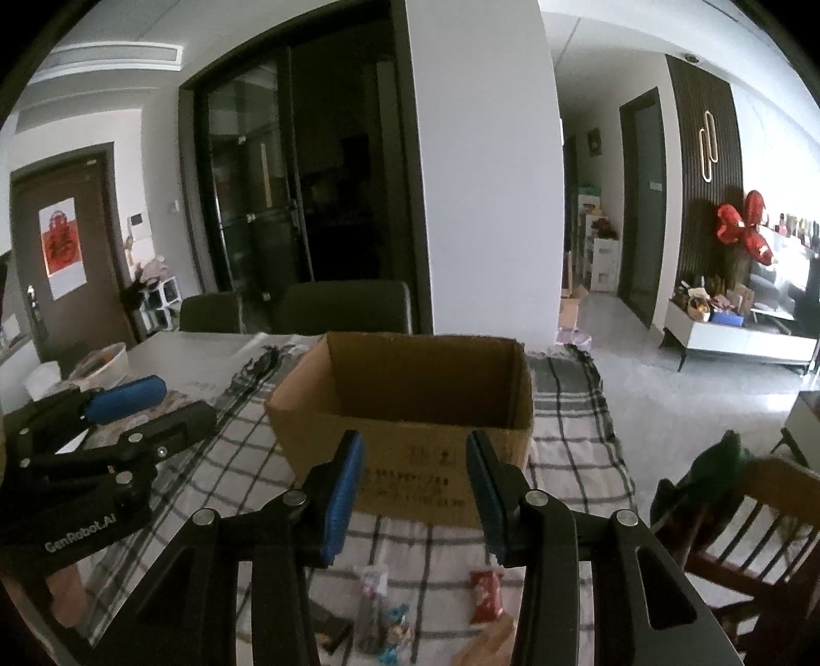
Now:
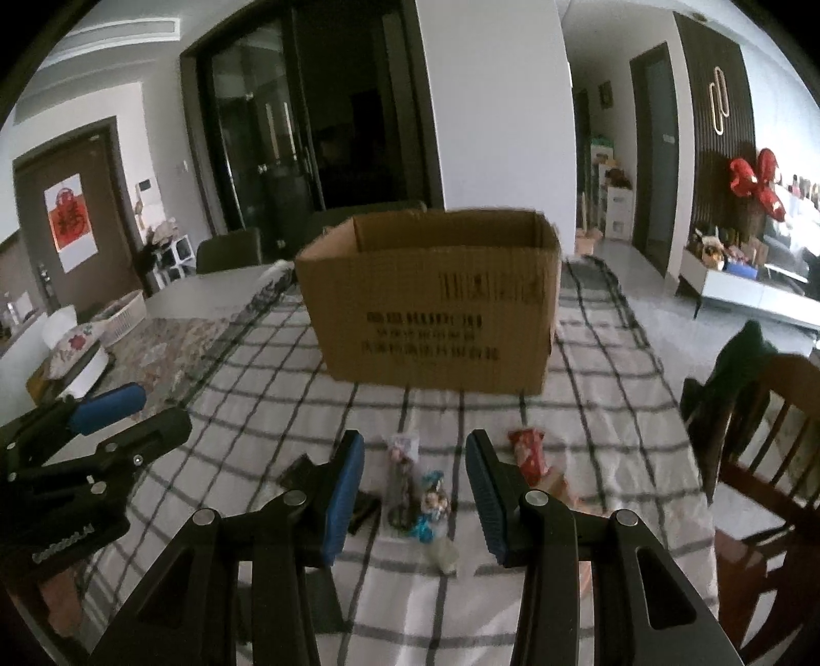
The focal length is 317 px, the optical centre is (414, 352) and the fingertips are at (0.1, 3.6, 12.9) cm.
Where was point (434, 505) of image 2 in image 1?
[399, 636]
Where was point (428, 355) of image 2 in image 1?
[397, 499]
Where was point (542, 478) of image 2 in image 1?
[496, 621]
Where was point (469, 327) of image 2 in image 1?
[436, 484]
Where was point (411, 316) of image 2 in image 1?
[380, 471]
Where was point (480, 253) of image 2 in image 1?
[448, 432]
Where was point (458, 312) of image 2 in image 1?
[425, 474]
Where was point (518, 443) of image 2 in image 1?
[477, 585]
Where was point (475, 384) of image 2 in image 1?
[443, 520]
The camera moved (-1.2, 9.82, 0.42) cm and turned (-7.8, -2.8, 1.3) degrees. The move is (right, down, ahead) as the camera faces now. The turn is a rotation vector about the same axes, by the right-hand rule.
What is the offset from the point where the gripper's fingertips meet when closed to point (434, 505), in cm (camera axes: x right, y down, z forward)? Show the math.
Match in image 1: (399, 636)
Lens distortion: too large to triangulate
Depth ≈ 20.5 cm
Right of the camera ≈ 1.4 cm
Down from the camera ≈ 10.8 cm
Offset = (right, down, depth) - fingertips = (1.4, 10.8, 20.5) - (0.1, 3.6, 12.9) = (1.3, 7.2, 7.6) cm
Between the fingers? no
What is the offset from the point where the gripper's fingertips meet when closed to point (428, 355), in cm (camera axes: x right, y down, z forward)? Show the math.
Match in image 1: (397, 499)
Lens distortion: too large to triangulate
Depth ≈ 29.5 cm
Right of the camera = (x - centre x) · depth / focal length = (428 - 414) · 29.5 / 317 = 1.3 cm
Down from the camera = (y - centre y) · depth / focal length = (355 - 352) · 29.5 / 317 = 0.3 cm
Offset = (right, down, depth) - fingertips = (1.3, 0.3, 29.5) - (0.1, 3.6, 12.9) = (1.2, -3.3, 16.6) cm
Between the fingers? no
